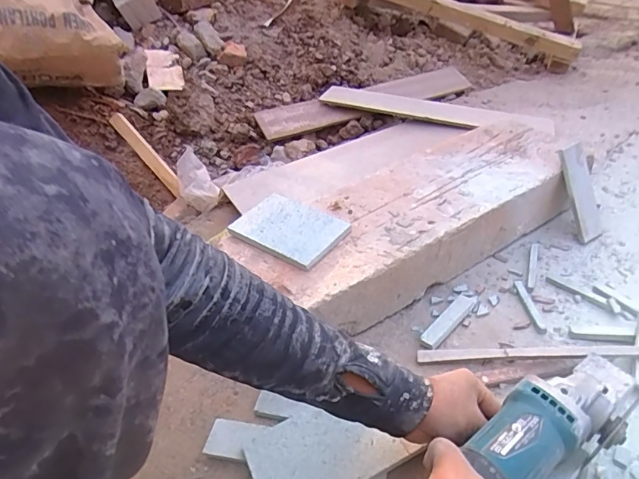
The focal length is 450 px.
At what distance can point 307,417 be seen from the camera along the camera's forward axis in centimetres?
50.4

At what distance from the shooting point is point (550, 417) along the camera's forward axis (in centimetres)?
35.9

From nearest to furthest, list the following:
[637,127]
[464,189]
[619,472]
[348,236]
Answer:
[619,472]
[348,236]
[464,189]
[637,127]

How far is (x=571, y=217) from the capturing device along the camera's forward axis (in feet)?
2.525

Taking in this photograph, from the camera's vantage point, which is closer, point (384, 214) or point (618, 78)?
point (384, 214)

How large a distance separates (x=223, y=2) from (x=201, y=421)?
1141 mm

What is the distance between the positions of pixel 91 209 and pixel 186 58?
3.634 ft

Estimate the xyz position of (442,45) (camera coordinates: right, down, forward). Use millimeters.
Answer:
(391, -614, 1404)

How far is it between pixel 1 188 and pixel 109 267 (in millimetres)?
40

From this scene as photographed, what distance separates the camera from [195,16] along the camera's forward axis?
119.6 cm

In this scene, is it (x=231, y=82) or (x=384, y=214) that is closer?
(x=384, y=214)

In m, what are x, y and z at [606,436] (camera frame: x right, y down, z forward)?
(0.252, 0.173, 0.382)

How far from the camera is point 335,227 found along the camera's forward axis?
2.049ft

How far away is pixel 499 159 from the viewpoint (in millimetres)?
739

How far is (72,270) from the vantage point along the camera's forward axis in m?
0.150

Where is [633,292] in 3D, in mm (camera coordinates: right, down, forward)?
(448, 75, 617)

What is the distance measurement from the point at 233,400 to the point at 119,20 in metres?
1.057

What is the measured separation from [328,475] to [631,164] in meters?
0.870

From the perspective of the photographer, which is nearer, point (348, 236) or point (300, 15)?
point (348, 236)

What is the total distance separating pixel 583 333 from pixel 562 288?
86mm

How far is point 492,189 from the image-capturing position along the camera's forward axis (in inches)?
26.41

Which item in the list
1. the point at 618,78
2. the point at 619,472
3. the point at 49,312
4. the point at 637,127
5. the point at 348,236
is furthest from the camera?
the point at 618,78

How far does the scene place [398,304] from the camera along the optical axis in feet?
2.069
